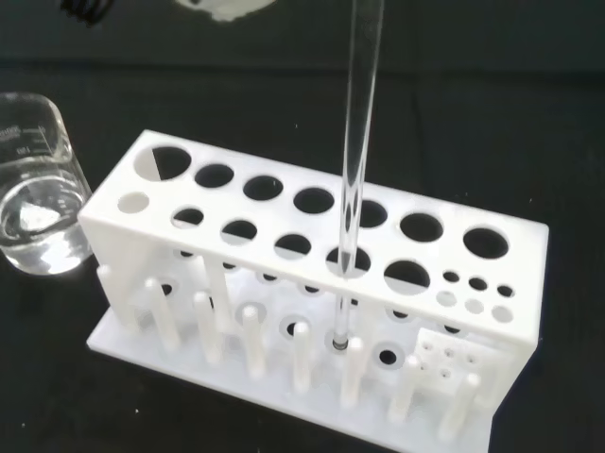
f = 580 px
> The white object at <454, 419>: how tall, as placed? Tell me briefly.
Its top is 6.9 centimeters up.
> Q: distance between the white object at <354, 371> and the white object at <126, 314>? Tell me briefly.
Approximately 13.2 centimeters.
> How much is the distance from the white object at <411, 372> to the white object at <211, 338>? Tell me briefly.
Somewhere around 10.8 centimeters.
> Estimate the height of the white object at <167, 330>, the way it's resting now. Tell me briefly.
Its top is 7.0 centimeters up.
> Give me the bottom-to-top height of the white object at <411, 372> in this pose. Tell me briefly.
It stands 6.5 centimeters high.
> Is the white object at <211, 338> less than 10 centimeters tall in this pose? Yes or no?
Yes
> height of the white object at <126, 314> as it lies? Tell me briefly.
It stands 7.0 centimeters high.
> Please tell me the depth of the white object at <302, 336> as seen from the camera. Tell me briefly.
The white object at <302, 336> sits about 27.4 centimeters away.
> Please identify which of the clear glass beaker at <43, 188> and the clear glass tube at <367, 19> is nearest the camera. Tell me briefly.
I'd say the clear glass tube.
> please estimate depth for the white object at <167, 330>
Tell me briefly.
I'd estimate 31.9 centimeters.
